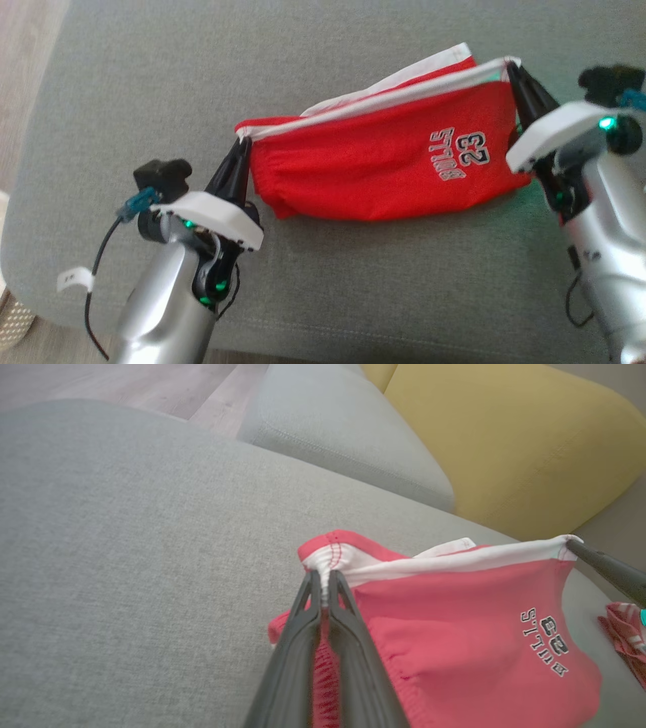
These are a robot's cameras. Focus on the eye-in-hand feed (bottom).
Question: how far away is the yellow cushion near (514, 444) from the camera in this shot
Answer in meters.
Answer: ~0.579 meters

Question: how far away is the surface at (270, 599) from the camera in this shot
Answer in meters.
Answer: ~0.172 meters

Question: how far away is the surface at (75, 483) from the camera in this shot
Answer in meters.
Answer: ~0.181 meters

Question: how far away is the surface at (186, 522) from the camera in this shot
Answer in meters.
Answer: ~0.191 meters

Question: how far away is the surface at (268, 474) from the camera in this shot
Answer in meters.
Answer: ~0.284 meters

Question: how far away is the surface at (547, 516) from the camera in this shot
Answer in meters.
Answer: ~0.604 meters

